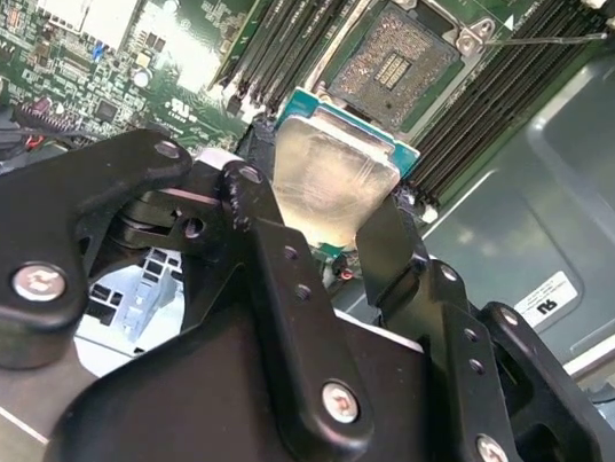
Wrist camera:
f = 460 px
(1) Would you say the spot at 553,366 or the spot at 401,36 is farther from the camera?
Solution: spot at 401,36
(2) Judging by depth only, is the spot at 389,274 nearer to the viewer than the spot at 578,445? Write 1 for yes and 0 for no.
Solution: 0
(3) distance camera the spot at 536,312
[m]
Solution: 0.217
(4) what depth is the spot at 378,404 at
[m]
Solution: 0.075
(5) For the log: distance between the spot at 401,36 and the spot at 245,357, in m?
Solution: 0.222
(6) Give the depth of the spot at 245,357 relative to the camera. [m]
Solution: 0.070
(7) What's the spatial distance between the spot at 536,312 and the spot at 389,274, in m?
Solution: 0.124
